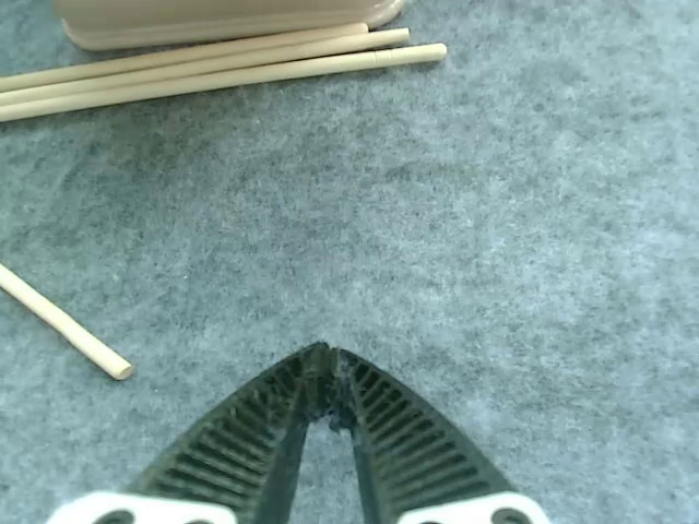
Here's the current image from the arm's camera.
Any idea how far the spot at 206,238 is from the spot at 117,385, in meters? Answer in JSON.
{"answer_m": 0.055}

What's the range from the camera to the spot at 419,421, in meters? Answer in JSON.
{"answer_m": 0.097}

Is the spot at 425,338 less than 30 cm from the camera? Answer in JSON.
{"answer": true}

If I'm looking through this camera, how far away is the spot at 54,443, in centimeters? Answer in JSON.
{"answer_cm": 15.3}

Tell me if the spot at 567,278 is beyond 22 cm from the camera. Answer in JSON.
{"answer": false}

